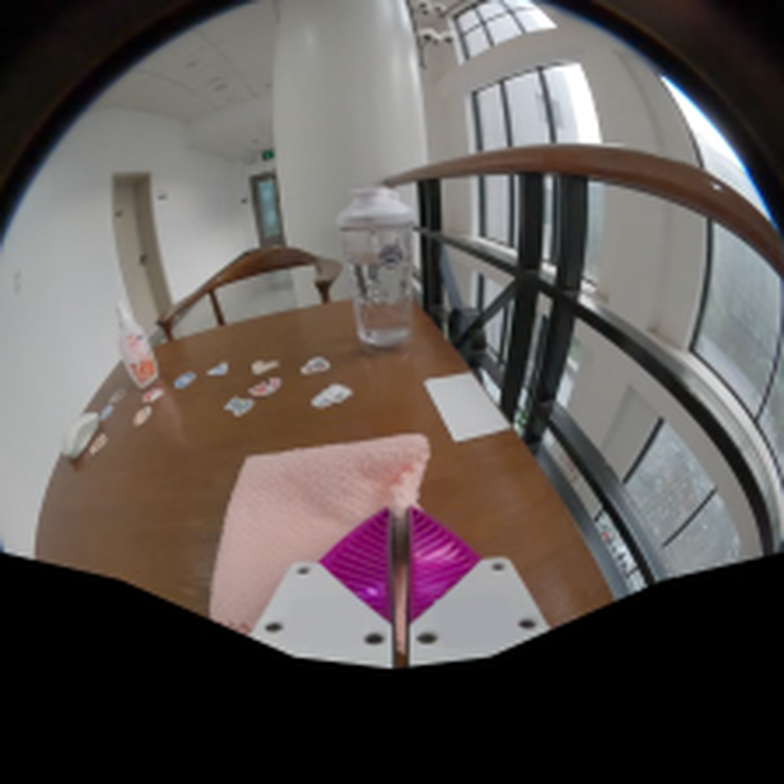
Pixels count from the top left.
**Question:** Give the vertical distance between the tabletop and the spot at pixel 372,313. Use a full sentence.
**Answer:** The spot at pixel 372,313 is 0.058 m above the tabletop.

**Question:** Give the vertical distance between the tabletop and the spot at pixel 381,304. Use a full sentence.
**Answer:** Measured up from the tabletop, the spot at pixel 381,304 is at 0.070 m.

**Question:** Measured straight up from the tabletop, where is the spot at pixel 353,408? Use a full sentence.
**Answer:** Measured up from the tabletop, the spot at pixel 353,408 is at 0.000 m.

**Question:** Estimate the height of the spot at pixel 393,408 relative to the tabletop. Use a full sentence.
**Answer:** Relative to the tabletop, the height of the spot at pixel 393,408 is 0.000 m.

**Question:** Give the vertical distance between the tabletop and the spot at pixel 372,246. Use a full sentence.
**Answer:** Relative to the tabletop, the height of the spot at pixel 372,246 is 0.144 m.

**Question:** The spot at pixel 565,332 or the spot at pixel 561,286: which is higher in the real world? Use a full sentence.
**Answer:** Of the spot at pixel 565,332 and the spot at pixel 561,286, the spot at pixel 561,286 is higher.

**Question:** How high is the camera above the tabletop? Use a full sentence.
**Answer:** The camera is 0.200 m above the tabletop.

